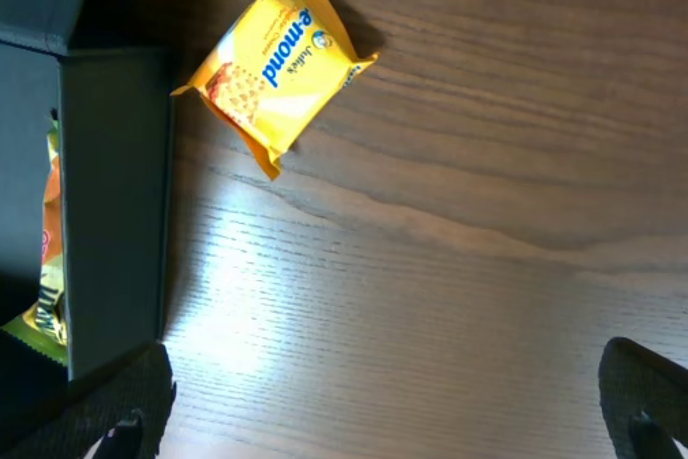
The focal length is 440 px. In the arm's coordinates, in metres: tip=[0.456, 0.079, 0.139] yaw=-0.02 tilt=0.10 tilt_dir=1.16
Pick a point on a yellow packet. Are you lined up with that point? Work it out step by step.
Yellow packet: at (283, 60)
Going straight down, the gripper lands at: (369, 186)
Error right in the image ~ -0.036 m
Error up in the image ~ 0.063 m
Image right, in the arm's axes = (cos(yaw), sin(yaw)) = (cos(-0.02), sin(-0.02)) = (1.000, -0.020)
Image up, in the arm's axes = (-sin(yaw), cos(yaw)) = (0.020, 1.000)
Move = error right * image right + error up * image up = -0.036 * (1.000, -0.020) + 0.063 * (0.020, 1.000) = (-0.035, 0.064) m
New position = tip + move = (0.456, 0.079) + (-0.035, 0.064) = (0.421, 0.143) m
Length of the move = sqrt((-0.035)**2 + 0.064**2) = 0.073 m
Lined up (within 0.02 m)? 0.073 >= 0.02, so no
